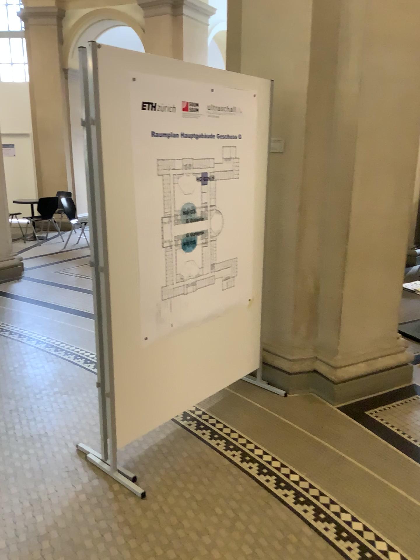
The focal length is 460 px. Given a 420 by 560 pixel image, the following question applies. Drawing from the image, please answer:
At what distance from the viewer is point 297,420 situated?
277cm

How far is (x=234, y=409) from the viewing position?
287 cm

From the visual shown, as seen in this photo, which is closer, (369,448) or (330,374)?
(369,448)

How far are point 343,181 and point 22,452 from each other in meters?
2.35

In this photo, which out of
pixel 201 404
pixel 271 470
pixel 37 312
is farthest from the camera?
pixel 37 312

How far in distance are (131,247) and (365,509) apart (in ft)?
5.15

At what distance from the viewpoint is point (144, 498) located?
2125mm

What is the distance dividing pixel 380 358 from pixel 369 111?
62.9 inches

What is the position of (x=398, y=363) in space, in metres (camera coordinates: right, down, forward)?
(1.29, 0.58, 3.20)

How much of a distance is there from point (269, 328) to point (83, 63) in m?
1.95

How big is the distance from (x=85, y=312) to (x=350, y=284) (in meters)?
2.70

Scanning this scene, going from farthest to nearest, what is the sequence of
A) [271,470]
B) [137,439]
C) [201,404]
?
[201,404], [137,439], [271,470]

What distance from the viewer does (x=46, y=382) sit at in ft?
10.5

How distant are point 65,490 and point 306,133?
232cm

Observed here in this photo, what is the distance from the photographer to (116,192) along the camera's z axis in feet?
6.48

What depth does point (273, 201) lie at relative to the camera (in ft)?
9.60

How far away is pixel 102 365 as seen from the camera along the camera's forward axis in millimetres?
2135

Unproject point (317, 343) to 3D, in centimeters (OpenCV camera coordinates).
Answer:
(71, 43, 309)

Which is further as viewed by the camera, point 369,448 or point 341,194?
point 341,194

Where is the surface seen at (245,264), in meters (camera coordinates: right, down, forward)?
(0.21, -0.08, 2.81)

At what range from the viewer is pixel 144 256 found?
2.17 m

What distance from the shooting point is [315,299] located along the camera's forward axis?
3041 mm
